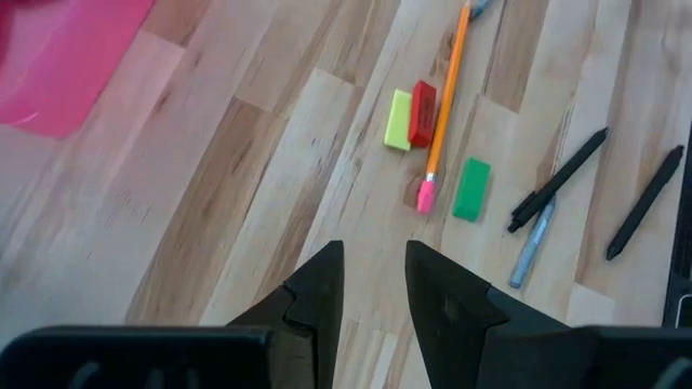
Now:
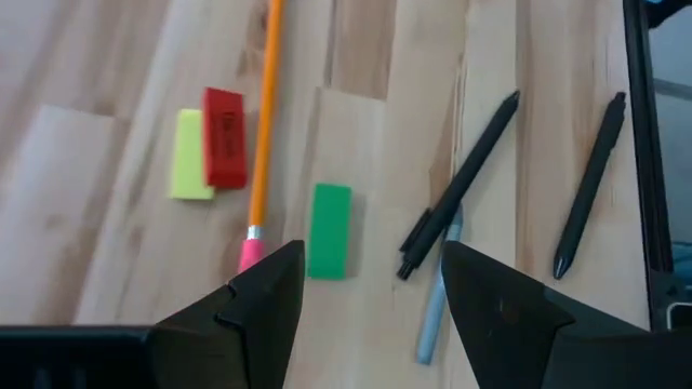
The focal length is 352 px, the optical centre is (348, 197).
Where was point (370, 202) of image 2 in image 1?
[498, 178]
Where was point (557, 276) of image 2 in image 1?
[608, 258]
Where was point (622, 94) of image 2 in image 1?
[681, 147]
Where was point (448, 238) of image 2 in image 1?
[543, 213]
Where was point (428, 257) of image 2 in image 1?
[529, 222]
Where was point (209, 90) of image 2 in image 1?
[421, 82]
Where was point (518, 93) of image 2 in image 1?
[607, 129]
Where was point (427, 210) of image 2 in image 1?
[533, 192]
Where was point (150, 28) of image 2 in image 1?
[381, 31]
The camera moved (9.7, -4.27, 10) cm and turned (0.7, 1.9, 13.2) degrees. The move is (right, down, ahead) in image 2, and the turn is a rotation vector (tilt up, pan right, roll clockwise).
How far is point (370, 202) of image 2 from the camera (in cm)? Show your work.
Same point in image 1: (498, 178)
Lens distortion: small
With the camera's turn undone = (498, 178) rotated by (-0.7, -1.9, -13.2) degrees = (477, 151)
Parallax in x = 477 - 370 = 107 px
Pixels from centre = 477 - 348 = 129 px
Depth = (focal length · move right - pixels from centre · move ahead) / parallax = (352 · 9.7 - 129 · 10) / 107 = (3414.4 - 1290) / 107 = 2124.4 / 107 = 19.9 cm
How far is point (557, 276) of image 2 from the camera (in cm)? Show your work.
Same point in image 1: (608, 258)
Lens distortion: small
With the camera's turn undone = (608, 258) rotated by (-0.7, -1.9, -13.2) degrees = (598, 203)
Parallax in y = 203 - 276 = -73 px
Pixels from centre = 203 - 197 = 6 px
Depth = (focal length · move down - pixels from centre · move ahead) / parallax = (352 · (-4.27) - 6 · 10) / (-73) = (-1503.04 - 60) / (-73) = -1563.04 / (-73) = 21.4 cm
